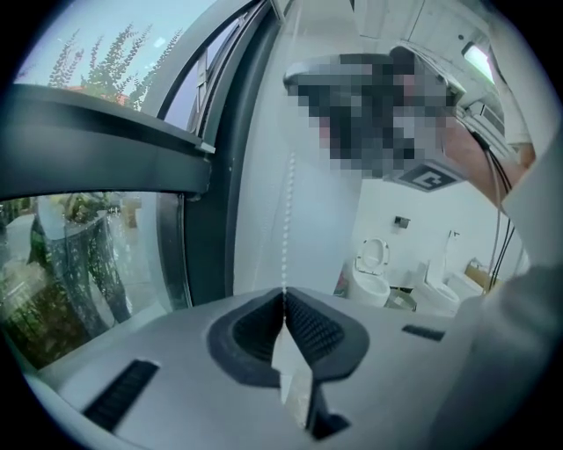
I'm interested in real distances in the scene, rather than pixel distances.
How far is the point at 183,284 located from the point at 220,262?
186 millimetres

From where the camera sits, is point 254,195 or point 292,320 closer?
point 292,320

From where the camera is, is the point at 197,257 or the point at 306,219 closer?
the point at 306,219

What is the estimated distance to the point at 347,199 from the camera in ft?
0.702

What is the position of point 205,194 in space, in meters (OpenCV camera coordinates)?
(-0.158, -0.061, 0.248)

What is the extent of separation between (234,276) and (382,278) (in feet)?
5.309

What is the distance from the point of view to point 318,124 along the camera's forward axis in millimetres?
206

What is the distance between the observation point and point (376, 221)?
152.6cm

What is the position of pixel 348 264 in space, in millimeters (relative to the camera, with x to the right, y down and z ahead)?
(840, 508, 1532)

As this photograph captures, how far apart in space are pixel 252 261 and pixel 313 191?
0.193 meters

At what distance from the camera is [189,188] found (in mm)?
202

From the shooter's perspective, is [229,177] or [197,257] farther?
[197,257]

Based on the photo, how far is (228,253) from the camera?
0.872 ft

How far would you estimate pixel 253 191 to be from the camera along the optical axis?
0.848 feet

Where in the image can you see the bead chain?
(287, 220)

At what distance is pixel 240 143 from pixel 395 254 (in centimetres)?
217.6

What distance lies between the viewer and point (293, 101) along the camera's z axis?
0.687 feet

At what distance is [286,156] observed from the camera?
0.232m
